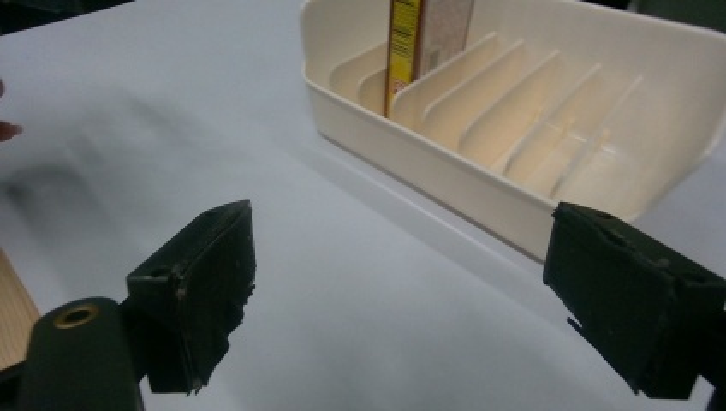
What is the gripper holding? The gripper isn't holding anything.
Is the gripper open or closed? The gripper is open, with its two jaws spread wide apart.
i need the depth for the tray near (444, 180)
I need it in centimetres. 22.1 cm
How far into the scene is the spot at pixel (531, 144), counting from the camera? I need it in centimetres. 21.2 cm
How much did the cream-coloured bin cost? I can't tell its price from the photo.
